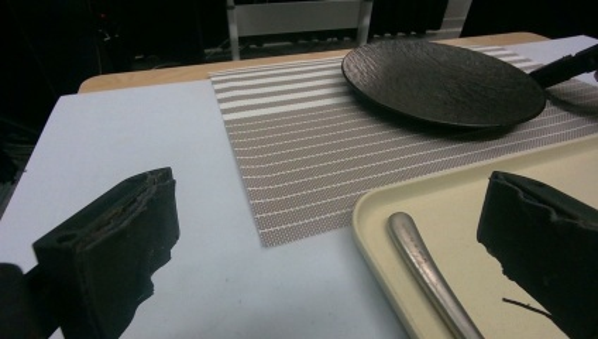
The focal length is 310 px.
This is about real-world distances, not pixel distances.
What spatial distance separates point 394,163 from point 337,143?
0.051 m

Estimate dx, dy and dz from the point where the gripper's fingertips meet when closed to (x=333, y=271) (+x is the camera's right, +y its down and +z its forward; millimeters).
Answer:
(10, 52, 64)

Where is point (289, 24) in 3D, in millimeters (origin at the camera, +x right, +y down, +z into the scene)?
(-45, -782, 1646)

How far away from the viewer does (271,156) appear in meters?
0.252

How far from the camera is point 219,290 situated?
16.5 cm

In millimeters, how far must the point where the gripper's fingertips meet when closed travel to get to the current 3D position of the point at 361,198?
93

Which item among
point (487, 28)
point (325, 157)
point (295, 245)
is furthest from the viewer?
point (487, 28)

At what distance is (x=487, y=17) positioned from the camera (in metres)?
1.319

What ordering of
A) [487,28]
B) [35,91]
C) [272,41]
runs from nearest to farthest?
[35,91], [487,28], [272,41]

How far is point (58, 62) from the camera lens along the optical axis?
1057 millimetres

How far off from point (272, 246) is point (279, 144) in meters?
0.103

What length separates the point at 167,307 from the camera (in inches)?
6.18

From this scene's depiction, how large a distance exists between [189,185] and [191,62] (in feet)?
5.152

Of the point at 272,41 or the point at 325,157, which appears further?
the point at 272,41

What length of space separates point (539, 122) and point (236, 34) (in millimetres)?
1510

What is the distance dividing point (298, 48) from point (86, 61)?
130.7cm

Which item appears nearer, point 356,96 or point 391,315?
point 391,315

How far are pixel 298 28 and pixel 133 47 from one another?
0.885 m

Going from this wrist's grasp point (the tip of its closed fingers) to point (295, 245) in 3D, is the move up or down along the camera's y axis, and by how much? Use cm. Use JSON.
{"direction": "down", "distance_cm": 4.0}

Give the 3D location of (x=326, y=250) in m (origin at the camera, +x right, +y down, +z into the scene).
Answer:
(0.017, 0.049, 0.186)

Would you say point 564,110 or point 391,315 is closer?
point 391,315

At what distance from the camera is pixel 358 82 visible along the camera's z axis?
319 millimetres

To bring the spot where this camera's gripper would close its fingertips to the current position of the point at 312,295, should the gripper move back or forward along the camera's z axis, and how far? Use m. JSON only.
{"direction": "forward", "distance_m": 0.052}

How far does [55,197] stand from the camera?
21.2 centimetres

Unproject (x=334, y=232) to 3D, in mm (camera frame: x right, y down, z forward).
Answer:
(24, 40, 197)

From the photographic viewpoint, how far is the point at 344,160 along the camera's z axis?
0.824ft

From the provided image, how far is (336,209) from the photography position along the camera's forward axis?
210 mm
